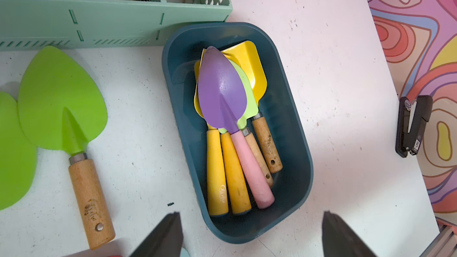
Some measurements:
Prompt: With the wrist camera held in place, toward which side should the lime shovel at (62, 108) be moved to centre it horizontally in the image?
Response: Right

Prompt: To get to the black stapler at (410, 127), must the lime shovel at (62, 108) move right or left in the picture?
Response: Right

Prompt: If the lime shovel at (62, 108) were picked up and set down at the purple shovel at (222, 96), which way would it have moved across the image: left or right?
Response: Right

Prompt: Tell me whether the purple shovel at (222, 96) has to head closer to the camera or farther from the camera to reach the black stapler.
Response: Farther

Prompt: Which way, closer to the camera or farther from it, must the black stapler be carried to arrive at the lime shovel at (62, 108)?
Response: Closer

